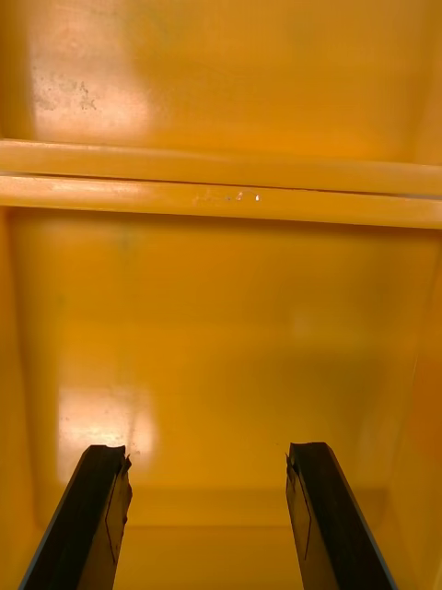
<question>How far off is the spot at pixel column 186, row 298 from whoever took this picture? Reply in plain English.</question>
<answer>About 25.8cm.</answer>
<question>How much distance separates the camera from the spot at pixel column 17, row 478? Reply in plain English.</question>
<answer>Roughly 27.2cm.</answer>
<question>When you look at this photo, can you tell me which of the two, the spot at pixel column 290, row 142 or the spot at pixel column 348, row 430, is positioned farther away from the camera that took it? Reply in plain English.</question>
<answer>Probably the spot at pixel column 348, row 430.</answer>
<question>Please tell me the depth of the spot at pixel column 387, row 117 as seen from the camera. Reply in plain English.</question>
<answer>It's about 23.2cm away.</answer>
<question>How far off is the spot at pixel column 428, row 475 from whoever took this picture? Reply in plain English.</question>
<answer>The spot at pixel column 428, row 475 sits about 26.5cm away.</answer>
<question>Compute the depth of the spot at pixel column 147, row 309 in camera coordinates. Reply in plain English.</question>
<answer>25.9cm from the camera.</answer>
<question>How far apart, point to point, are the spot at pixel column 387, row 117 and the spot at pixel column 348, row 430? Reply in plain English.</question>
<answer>Somewhere around 23.4cm.</answer>
